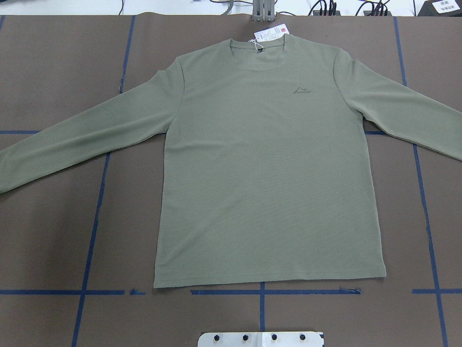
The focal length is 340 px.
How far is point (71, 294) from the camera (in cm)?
75.1
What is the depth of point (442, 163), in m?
0.870
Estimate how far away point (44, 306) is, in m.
0.737
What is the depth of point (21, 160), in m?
0.856
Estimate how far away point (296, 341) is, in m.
0.707
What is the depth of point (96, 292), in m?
0.753
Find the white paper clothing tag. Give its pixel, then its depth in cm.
(278, 31), 102.1 cm
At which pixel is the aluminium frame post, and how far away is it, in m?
(263, 10), 0.991 m
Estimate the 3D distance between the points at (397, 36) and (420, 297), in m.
0.742
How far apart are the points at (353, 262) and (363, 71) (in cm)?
53.5
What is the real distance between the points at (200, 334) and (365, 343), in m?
0.355
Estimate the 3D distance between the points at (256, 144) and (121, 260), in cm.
42.4
